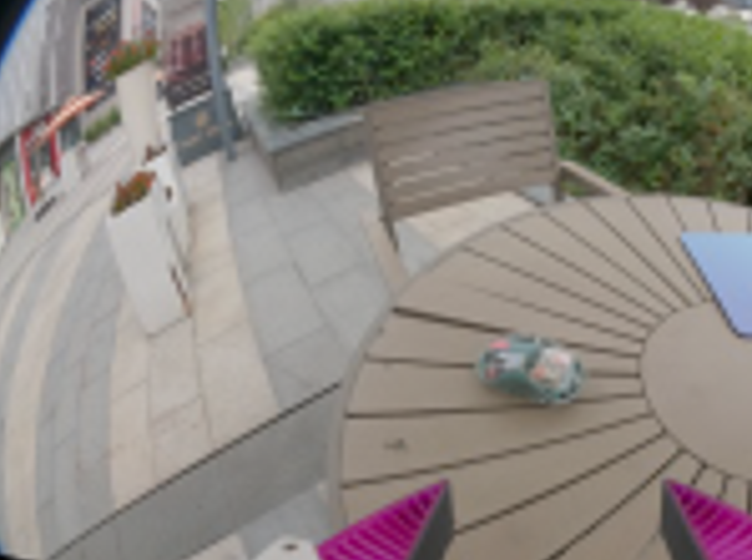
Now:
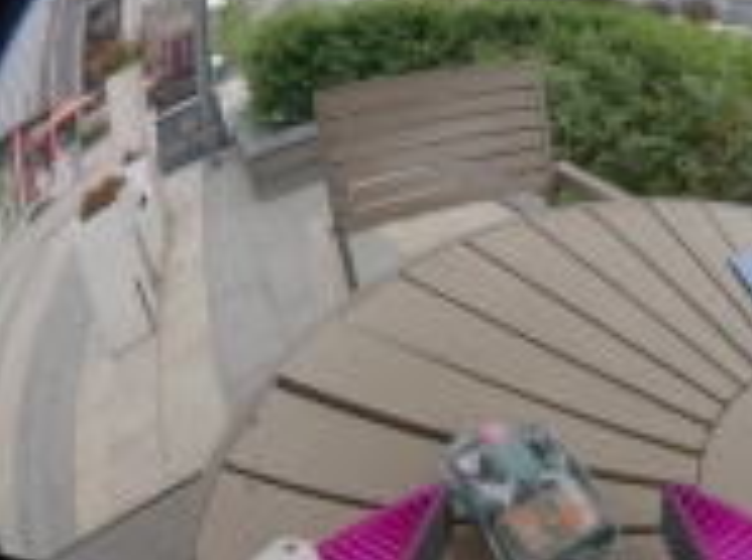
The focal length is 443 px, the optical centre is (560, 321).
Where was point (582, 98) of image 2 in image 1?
[585, 93]
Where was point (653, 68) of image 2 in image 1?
[651, 63]
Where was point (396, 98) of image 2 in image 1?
[430, 110]
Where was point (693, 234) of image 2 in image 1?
[658, 221]
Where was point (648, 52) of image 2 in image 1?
[646, 48]
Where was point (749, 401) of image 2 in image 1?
[677, 319]
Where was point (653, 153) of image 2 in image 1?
[650, 144]
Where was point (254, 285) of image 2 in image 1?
[285, 268]
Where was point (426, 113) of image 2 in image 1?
[455, 123]
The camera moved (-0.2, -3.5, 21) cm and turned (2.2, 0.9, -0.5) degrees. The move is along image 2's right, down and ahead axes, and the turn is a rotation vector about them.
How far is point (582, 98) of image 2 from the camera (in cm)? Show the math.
Same point in image 1: (585, 93)
Lens distortion: too large to triangulate
Depth by eye ~ 206.4 cm
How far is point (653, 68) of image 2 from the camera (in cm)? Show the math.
Same point in image 1: (651, 63)
Lens distortion: too large to triangulate
Depth by eye ~ 227.8 cm
